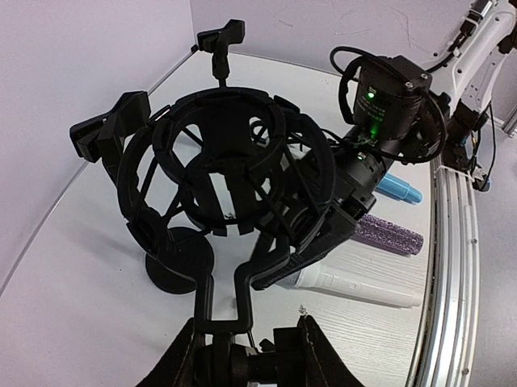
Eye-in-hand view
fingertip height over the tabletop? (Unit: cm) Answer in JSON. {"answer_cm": 30.0}
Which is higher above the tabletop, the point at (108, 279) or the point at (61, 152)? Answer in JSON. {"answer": "point at (61, 152)"}
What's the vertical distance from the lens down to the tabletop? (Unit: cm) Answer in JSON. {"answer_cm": 40.6}
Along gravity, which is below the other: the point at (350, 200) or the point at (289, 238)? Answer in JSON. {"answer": "point at (350, 200)"}
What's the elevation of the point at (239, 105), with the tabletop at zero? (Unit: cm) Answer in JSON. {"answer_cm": 32.1}
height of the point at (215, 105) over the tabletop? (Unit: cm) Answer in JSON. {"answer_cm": 32.1}
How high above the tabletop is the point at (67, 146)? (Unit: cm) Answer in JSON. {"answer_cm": 5.1}
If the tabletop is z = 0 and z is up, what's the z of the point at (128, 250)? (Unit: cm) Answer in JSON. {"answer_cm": 0.0}
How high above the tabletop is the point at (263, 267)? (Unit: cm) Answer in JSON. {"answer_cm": 31.4}
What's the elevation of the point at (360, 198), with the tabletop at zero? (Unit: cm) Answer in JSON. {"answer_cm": 23.5}
